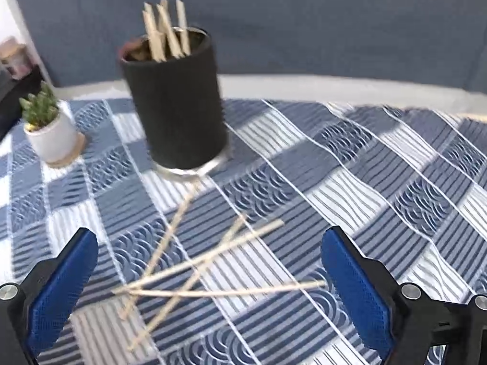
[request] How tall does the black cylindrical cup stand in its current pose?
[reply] 155 mm
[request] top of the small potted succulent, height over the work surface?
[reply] 103 mm
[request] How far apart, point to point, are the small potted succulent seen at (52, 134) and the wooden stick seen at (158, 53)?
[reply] 202 mm
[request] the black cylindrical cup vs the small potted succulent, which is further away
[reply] the small potted succulent
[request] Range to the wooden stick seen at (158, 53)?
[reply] 347 mm
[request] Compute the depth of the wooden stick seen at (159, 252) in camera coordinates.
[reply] 306 mm
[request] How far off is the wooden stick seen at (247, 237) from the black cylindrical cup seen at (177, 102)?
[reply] 161 mm
